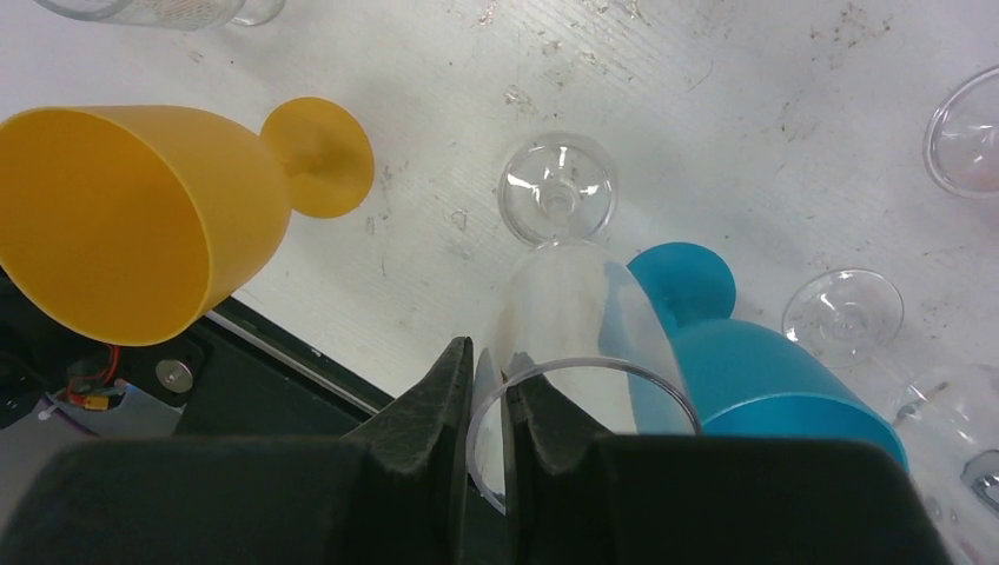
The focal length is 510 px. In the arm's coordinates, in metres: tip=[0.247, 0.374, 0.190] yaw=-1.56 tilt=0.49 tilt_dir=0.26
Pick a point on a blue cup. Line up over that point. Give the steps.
Blue cup: pixel (766, 389)
Where the gripper would land: (528, 200)
Gap right in the image ≈ 0.089 m
Gap up in the image ≈ -0.020 m
Image right, in the arm's axes = (cos(yaw), sin(yaw)) = (cos(-1.56), sin(-1.56)) = (0.011, -1.000)
Image up, in the arm's axes = (-sin(yaw), cos(yaw)) = (1.000, 0.011)
Move = gap right · image right + gap up · image up = 0.089 · (0.011, -1.000) + (-0.020) · (1.000, 0.011) = (-0.019, -0.089) m
Target = tip + move = (0.247, 0.374) + (-0.019, -0.089) = (0.228, 0.285) m
Length of the move = √((-0.019)² + (-0.089)²) = 0.091 m
Lined up already (within 0.02 m)? 0.091 ≥ 0.02, so no
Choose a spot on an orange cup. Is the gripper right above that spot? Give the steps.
Orange cup: pixel (105, 224)
Where the gripper would land: (528, 200)
Gap right in the image ≈ -0.150 m
Gap up in the image ≈ 0.021 m, after correcting for the viewing angle (in raw pixels, the point is below the landing spot)
Image right, in the arm's axes = (cos(yaw), sin(yaw)) = (cos(-1.56), sin(-1.56)) = (0.011, -1.000)
Image up, in the arm's axes = (-sin(yaw), cos(yaw)) = (1.000, 0.011)
Move = gap right · image right + gap up · image up = -0.150 · (0.011, -1.000) + 0.021 · (1.000, 0.011) = (0.019, 0.150) m
Target = tip + move = (0.247, 0.374) + (0.019, 0.150) = (0.266, 0.524) m
Length of the move = √(0.019² + 0.150²) = 0.151 m
Lined up (within 0.02 m)? 0.151 ≥ 0.02, so no
